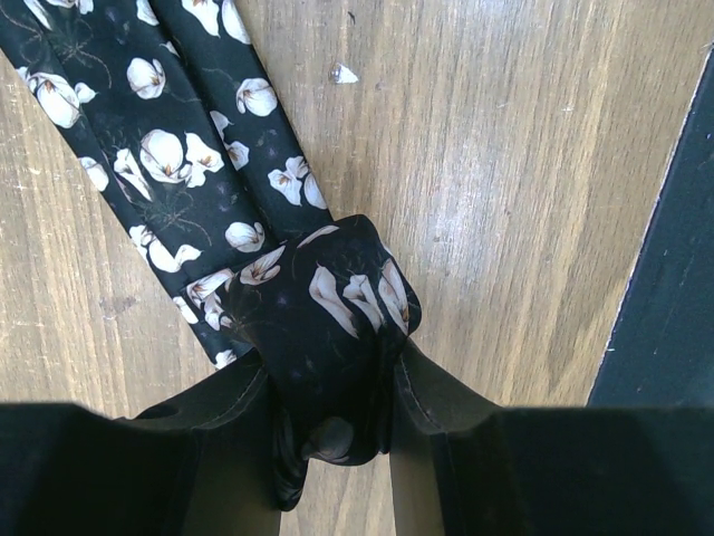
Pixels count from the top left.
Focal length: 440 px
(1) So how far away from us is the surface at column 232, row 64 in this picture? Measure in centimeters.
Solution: 13.2 cm
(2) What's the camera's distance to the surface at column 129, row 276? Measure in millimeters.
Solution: 161 mm
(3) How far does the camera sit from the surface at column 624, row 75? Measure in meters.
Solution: 0.137 m
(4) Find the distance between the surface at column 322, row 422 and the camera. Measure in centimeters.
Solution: 10.0 cm
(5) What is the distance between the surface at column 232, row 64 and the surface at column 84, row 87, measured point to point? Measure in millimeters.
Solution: 46 mm
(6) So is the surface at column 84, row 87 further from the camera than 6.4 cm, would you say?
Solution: yes
